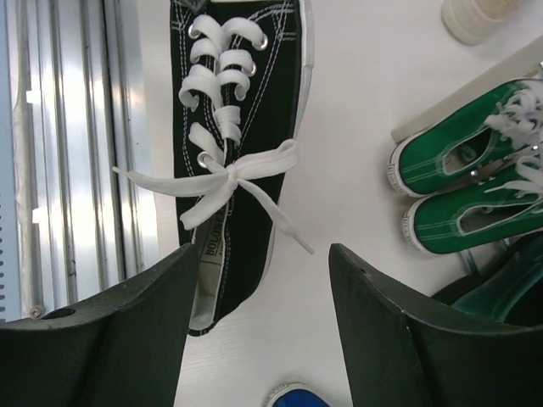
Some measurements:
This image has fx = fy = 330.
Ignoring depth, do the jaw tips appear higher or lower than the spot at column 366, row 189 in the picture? In the picture, the jaw tips appear lower than the spot at column 366, row 189.
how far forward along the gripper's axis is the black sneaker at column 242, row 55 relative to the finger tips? The approach-axis offset between the TCP and the black sneaker at column 242, row 55 is 0.109 m.
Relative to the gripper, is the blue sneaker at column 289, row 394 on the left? no
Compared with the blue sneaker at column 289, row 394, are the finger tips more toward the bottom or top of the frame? The finger tips are closer to the top edge than the blue sneaker at column 289, row 394.
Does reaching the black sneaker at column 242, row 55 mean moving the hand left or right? The black sneaker at column 242, row 55 lies to the gripper's left.
